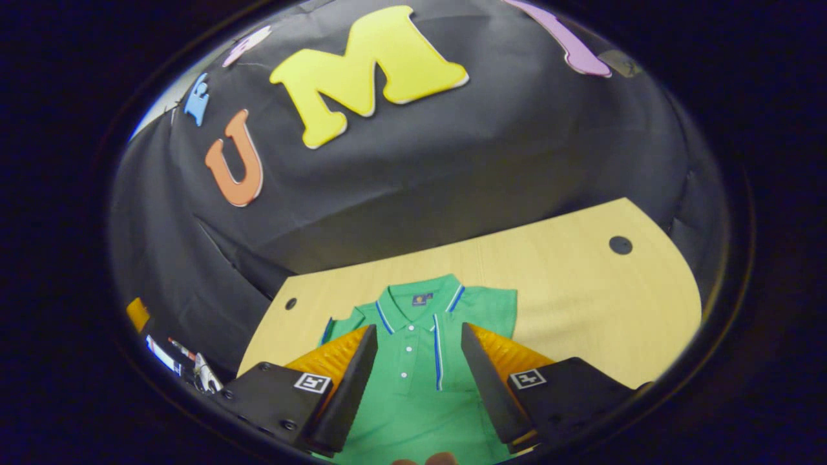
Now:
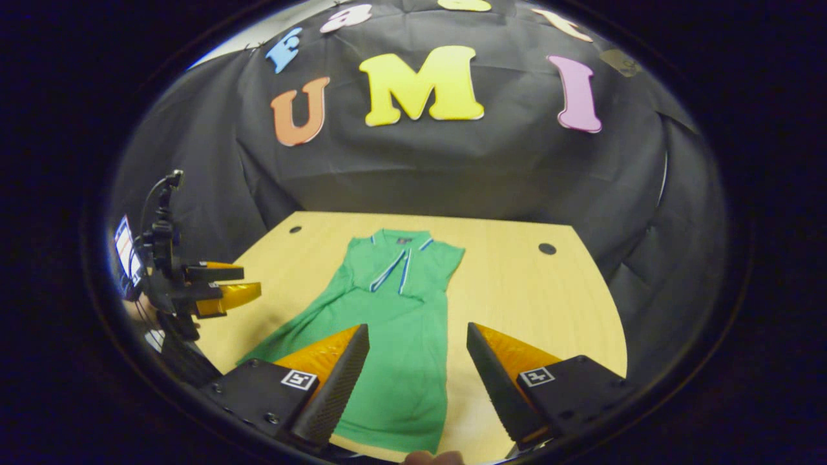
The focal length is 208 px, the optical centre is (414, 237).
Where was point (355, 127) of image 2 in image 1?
[298, 157]
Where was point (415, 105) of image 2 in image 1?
[361, 96]
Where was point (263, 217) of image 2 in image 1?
[263, 291]
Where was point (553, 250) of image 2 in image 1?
[628, 246]
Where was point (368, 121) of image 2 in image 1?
[309, 143]
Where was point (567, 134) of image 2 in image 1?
[585, 80]
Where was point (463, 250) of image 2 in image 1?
[514, 291]
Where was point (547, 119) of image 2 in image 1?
[558, 64]
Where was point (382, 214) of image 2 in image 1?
[385, 257]
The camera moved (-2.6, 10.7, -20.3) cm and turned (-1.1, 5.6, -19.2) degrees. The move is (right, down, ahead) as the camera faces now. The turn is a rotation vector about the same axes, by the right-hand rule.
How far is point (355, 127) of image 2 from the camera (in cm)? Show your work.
Match in image 1: (298, 157)
Lens distortion: too large to triangulate
Depth: about 55.7 cm
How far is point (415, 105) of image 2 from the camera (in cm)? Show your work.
Match in image 1: (361, 96)
Lens distortion: too large to triangulate
Depth: about 48.1 cm
